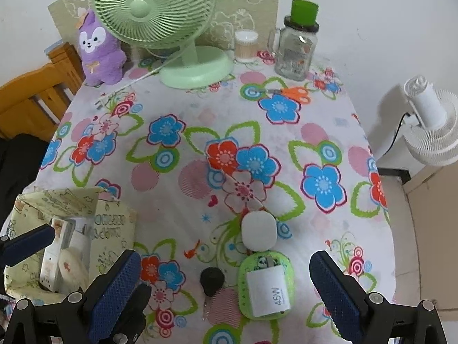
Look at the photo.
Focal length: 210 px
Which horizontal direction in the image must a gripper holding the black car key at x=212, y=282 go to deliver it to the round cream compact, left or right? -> left
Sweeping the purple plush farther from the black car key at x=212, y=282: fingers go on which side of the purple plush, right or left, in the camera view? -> right
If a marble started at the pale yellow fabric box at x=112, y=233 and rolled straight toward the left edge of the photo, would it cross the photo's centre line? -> no
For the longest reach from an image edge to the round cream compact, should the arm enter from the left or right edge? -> right
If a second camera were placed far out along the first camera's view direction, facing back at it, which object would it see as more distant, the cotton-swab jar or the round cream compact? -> the round cream compact
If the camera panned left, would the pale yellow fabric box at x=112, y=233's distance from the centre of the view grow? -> no
